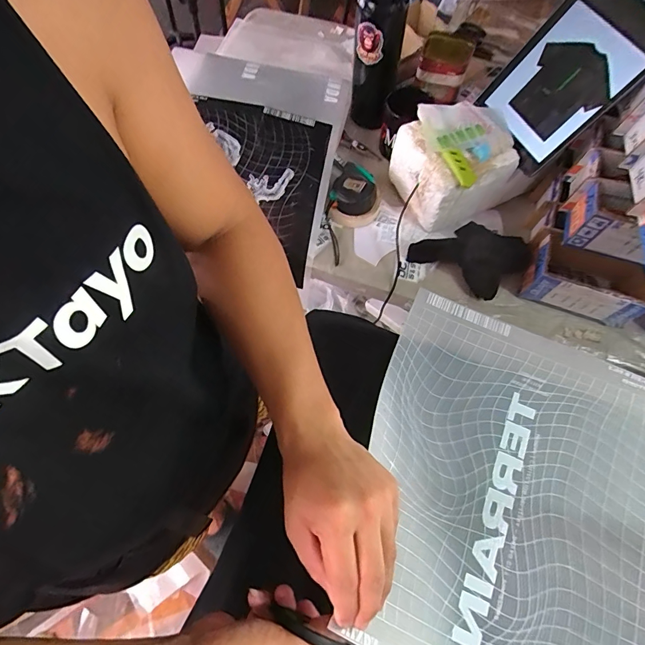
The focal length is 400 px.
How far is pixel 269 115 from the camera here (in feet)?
2.233

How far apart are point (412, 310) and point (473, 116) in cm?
35.9

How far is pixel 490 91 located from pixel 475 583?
681mm

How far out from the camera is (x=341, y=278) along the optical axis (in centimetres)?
64.7

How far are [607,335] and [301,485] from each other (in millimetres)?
551

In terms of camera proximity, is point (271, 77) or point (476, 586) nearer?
point (476, 586)

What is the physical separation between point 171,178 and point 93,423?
0.538ft

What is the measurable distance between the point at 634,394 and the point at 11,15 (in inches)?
22.79

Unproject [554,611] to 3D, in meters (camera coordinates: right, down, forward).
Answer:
(0.208, 0.259, 0.361)

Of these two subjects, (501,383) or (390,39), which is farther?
(390,39)

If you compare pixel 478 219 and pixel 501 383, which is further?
pixel 478 219

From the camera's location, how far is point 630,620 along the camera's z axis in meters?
0.359

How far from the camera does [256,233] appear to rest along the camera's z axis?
35.3 cm

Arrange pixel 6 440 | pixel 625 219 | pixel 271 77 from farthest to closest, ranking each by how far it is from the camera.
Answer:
pixel 271 77 → pixel 625 219 → pixel 6 440

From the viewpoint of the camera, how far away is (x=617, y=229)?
1.698ft

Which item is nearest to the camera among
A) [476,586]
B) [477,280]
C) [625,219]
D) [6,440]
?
[6,440]

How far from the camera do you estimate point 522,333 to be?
47.1 centimetres

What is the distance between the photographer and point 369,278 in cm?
63.3

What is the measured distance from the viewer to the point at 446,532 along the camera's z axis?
0.382 meters

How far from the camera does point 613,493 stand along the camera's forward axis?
40.2cm

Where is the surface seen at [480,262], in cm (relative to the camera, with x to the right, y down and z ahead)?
(24.1, -9.2, 61.3)

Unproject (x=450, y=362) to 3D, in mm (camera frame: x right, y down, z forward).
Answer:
(143, 45, 452)

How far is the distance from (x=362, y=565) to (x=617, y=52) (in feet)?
2.384
